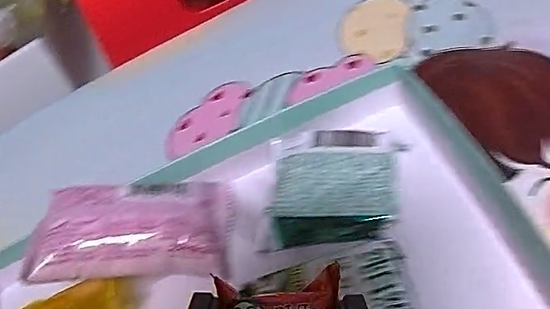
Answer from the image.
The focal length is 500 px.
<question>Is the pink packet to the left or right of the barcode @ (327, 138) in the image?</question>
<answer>left</answer>
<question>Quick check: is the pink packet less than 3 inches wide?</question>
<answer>yes</answer>
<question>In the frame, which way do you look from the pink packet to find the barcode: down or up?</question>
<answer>up</answer>
